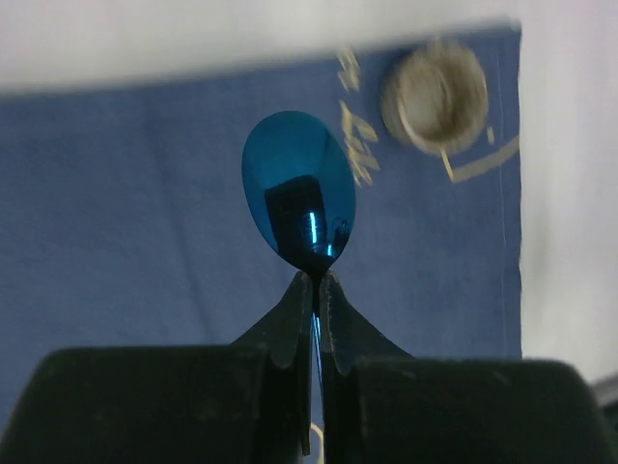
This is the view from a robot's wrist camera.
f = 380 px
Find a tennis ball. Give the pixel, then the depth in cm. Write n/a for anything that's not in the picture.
n/a
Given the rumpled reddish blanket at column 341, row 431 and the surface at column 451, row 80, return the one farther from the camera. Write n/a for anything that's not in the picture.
n/a
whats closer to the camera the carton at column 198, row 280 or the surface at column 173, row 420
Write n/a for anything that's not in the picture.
n/a
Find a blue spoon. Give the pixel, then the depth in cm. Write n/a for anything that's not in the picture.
column 297, row 198, 13cm
